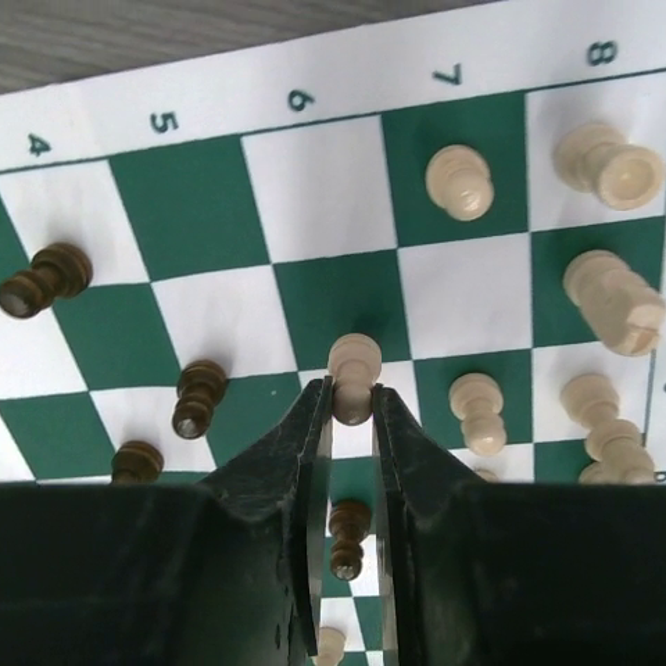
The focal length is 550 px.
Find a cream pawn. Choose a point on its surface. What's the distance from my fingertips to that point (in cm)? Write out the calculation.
Where the fingertips would meet: at (351, 398), depth ≈ 14.9 cm
Cream pawn: at (355, 361), depth ≈ 15.4 cm
Ahead = object depth - fingertip depth = 15.4 - 14.9 = 0.5 cm
Right of the fingertips ≈ 0.1 cm
Down from the fingertips ≈ -1.0 cm
Straight-line distance = √(ahead² + right² + down²) = √(0.5² + 0.1² + (-1.0)²) = 1.1 cm
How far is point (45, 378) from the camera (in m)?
0.18
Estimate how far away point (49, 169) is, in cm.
15.0
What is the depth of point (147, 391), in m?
0.18
